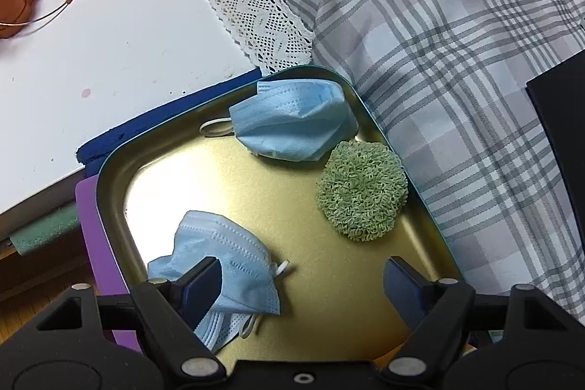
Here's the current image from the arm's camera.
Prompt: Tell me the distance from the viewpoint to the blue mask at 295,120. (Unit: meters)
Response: That's 0.21m.

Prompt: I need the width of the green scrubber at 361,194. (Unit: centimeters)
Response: Probably around 5cm.

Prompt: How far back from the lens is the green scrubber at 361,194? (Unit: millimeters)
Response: It's 214mm away.

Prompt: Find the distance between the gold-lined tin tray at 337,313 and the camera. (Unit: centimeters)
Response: 23cm from the camera.

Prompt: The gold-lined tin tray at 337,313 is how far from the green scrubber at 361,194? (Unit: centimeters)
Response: roughly 9cm

